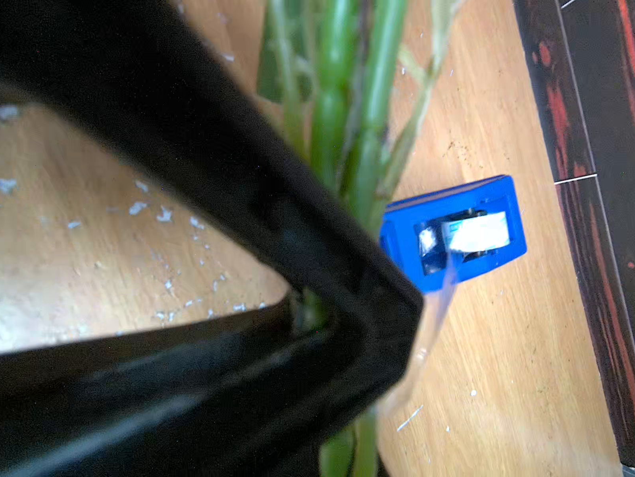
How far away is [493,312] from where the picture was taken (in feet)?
0.937

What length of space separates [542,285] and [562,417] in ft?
0.546

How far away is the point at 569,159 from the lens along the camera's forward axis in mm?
395

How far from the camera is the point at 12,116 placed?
0.117 meters

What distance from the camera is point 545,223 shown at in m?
0.367

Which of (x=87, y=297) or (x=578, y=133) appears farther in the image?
(x=578, y=133)

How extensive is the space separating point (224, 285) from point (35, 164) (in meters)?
0.095

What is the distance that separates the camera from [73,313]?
0.396ft

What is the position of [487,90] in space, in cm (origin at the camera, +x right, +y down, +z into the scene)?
(21.1, -17.1, 32.2)

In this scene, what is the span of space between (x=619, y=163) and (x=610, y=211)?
0.063 m

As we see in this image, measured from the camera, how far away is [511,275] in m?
0.312

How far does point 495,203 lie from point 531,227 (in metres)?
0.240

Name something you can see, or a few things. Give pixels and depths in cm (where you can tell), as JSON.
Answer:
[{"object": "blue dispenser", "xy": [456, 235], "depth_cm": 15.7}, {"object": "clear strip", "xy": [436, 313]}]

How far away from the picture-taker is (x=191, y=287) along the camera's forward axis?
0.144 m

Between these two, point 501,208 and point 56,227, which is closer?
point 56,227

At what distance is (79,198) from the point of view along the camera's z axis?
125 millimetres

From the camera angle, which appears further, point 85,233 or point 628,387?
point 628,387

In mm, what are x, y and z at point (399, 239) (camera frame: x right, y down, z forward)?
(47, 0, 150)
